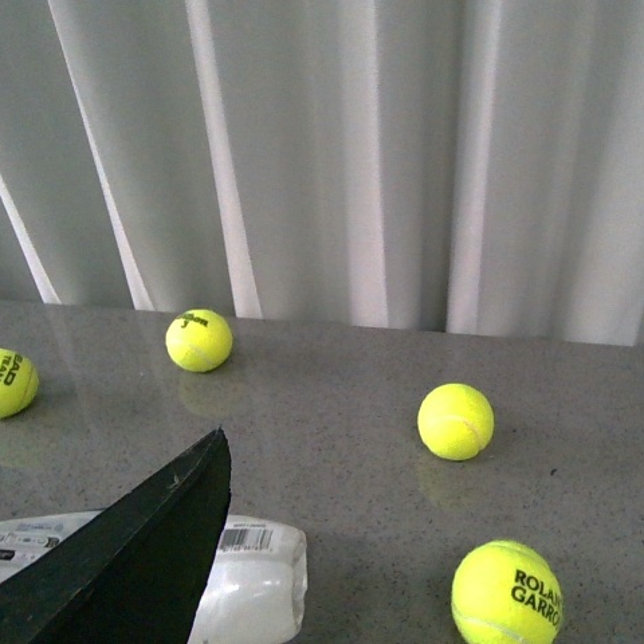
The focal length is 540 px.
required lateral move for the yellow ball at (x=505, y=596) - right
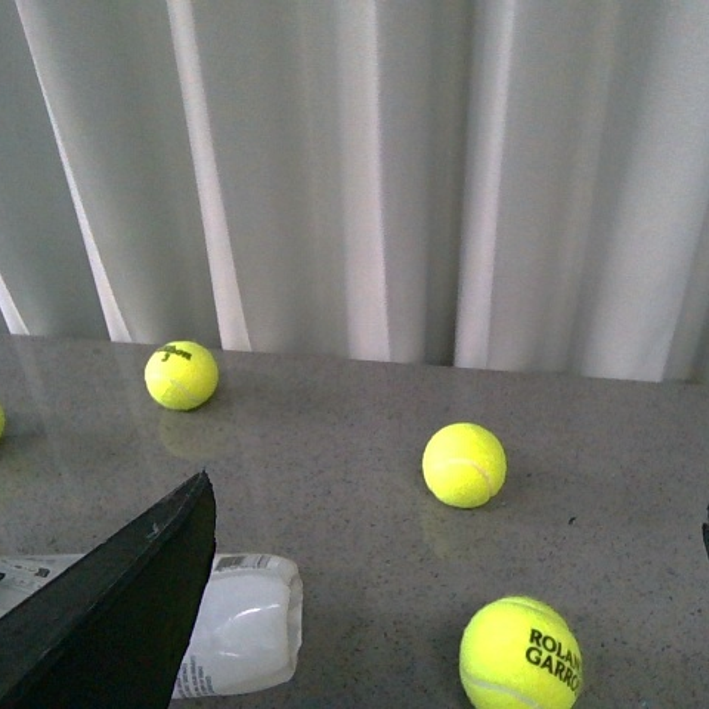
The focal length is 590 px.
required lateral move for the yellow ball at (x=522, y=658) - right
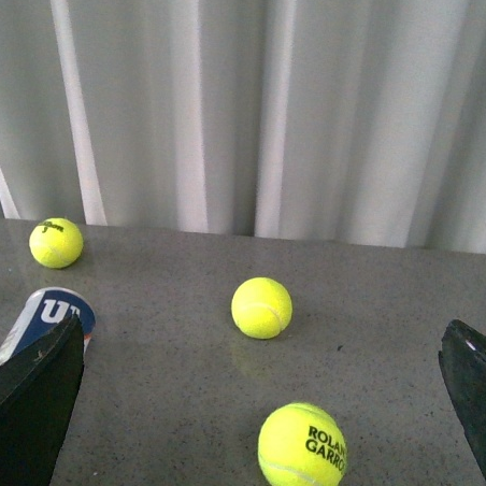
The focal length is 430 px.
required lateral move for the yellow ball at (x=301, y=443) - right
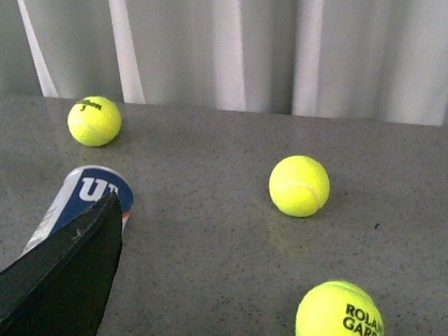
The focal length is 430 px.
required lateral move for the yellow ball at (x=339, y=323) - right
